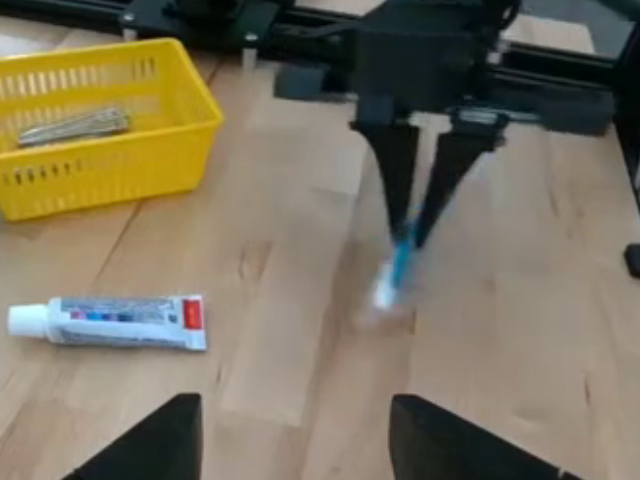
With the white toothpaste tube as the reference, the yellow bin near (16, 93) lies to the left in the picture.
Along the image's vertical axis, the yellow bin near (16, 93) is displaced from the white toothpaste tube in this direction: up.
